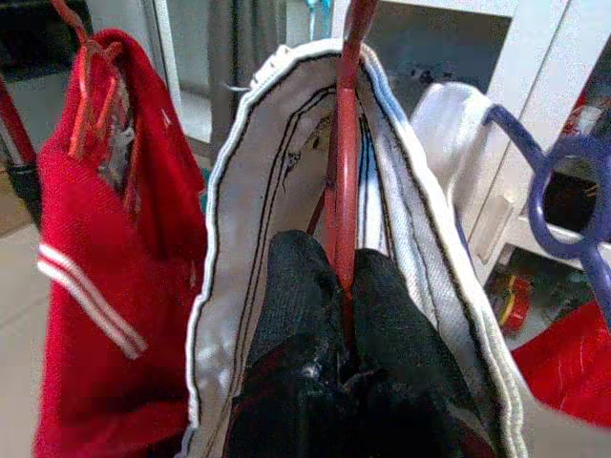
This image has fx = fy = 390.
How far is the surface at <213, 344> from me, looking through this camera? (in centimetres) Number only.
15.3

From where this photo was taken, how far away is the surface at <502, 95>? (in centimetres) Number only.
61.6

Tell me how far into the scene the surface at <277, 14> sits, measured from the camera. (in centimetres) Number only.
104.4

